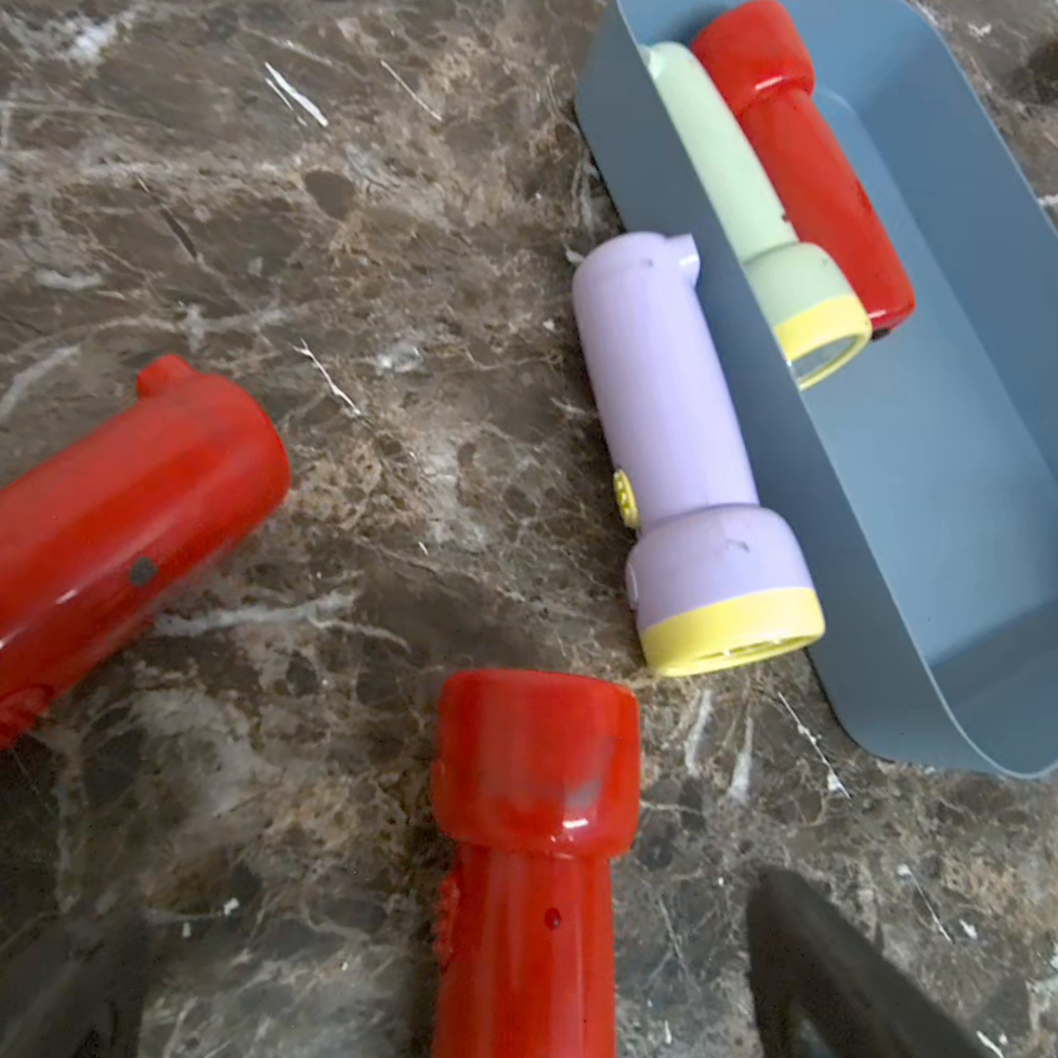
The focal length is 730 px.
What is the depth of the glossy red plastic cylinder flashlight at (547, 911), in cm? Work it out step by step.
Actual size ≈ 3.5 cm
Opposite edges: (440, 910), (611, 913)
Size in the image = √((611 - 440)² + (913 - 910)²) = 171 px
Depth = focal length · actual size / size in the image = 730 · 3.5 / 171 = 14.9 cm
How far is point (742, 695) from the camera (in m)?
0.219
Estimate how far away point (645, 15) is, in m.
0.268
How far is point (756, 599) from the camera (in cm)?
17.7
